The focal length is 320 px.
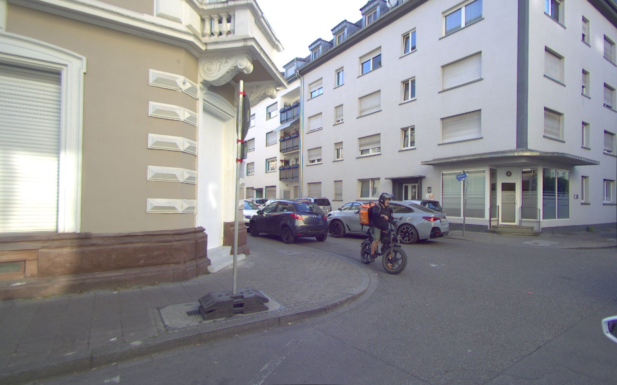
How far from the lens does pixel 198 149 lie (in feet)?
22.3

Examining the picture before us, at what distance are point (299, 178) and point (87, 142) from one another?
23.3 metres

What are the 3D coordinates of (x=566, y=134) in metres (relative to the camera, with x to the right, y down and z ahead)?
(13.03, -2.95, 16.12)

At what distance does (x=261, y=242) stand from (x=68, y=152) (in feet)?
20.5

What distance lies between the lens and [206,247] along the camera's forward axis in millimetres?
7130

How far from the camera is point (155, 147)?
18.2 feet

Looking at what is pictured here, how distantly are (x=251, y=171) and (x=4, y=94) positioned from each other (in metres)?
33.2

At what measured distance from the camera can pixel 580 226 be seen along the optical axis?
17.1m

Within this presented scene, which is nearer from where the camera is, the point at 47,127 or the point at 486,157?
the point at 47,127

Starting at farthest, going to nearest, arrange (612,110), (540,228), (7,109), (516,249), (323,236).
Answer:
(612,110), (540,228), (323,236), (516,249), (7,109)

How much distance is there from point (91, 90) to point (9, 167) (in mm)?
1596

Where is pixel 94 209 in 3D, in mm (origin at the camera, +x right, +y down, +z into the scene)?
(-3456, 216, 5050)

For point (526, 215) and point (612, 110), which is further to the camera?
point (612, 110)

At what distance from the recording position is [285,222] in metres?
10.7

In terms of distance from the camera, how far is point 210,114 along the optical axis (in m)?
7.24

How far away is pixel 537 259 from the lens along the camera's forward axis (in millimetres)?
8002

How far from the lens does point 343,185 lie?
23267 mm

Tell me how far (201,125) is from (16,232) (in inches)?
141

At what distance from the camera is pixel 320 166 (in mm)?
25747

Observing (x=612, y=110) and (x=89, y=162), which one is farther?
(x=612, y=110)

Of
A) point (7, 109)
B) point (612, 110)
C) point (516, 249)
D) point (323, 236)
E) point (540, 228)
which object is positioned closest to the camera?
point (7, 109)

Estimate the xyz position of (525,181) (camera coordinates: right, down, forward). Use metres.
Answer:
(12.39, -0.73, 18.22)

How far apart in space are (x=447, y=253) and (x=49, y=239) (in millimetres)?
8593
